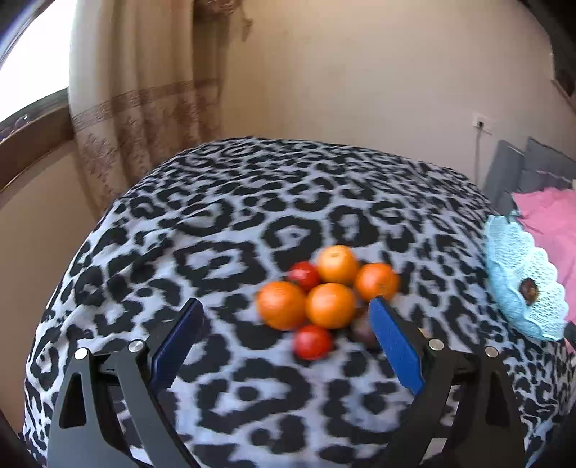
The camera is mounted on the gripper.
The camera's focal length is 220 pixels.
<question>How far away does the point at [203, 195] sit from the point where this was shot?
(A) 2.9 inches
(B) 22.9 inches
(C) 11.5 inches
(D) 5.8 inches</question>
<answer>C</answer>
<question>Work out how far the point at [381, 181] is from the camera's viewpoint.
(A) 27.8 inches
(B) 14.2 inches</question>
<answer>B</answer>
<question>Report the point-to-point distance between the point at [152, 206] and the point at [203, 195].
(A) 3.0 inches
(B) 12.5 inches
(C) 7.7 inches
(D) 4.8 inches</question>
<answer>A</answer>
